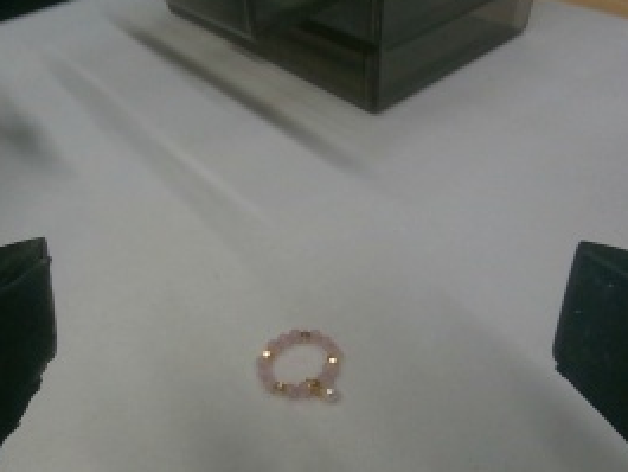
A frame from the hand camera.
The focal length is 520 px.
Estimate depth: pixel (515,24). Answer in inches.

12.9 inches

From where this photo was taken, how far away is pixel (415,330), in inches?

7.4 inches

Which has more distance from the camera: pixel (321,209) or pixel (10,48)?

Pixel (10,48)

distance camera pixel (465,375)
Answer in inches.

6.9 inches

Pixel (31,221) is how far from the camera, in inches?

9.2 inches

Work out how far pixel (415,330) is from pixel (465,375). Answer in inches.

0.9 inches

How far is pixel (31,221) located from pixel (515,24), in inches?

11.8 inches

